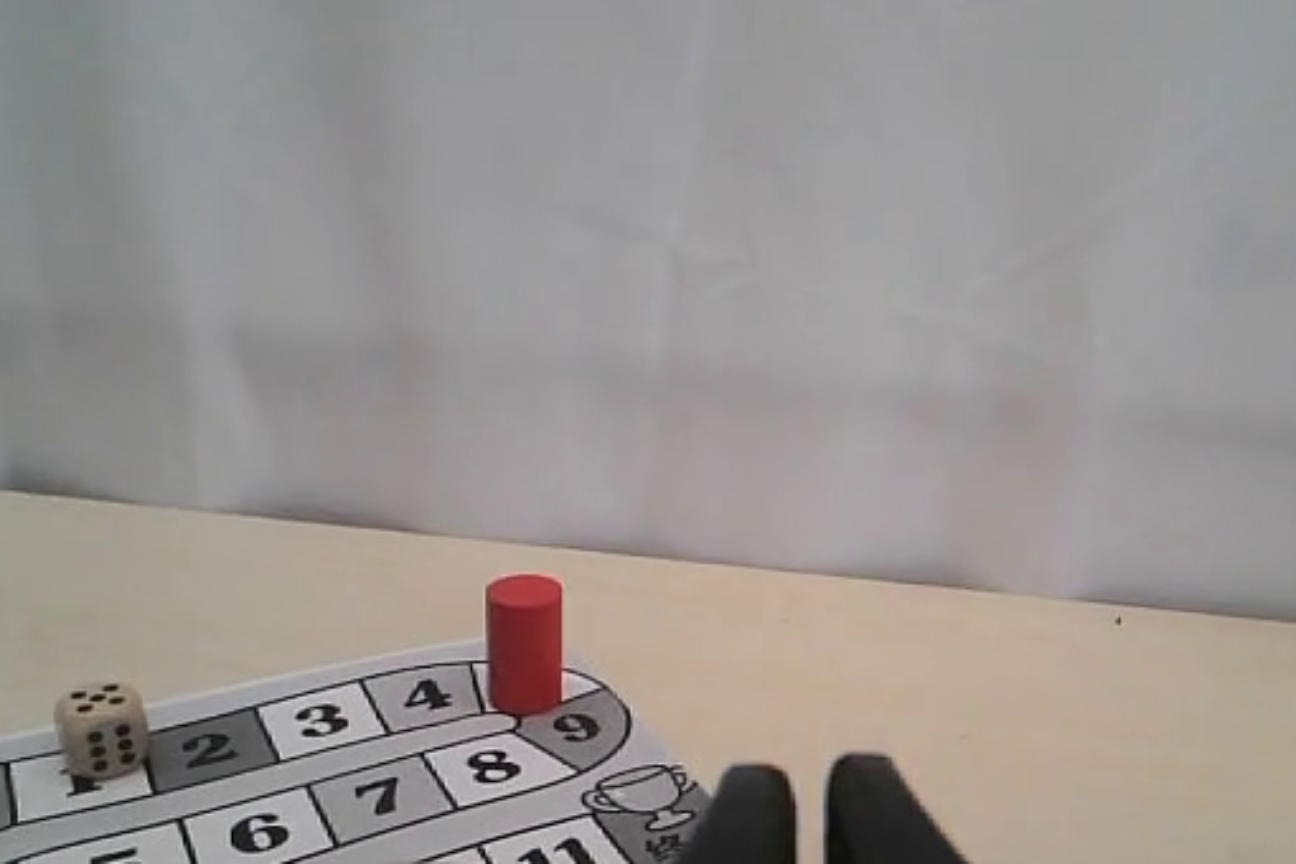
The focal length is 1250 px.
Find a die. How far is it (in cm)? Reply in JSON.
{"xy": [102, 733], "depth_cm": 49.0}
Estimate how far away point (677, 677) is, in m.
0.604
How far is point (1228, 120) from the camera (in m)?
0.608
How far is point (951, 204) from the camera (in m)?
0.636
